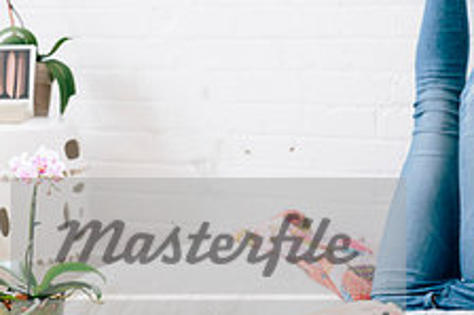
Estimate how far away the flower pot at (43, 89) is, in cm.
272.7
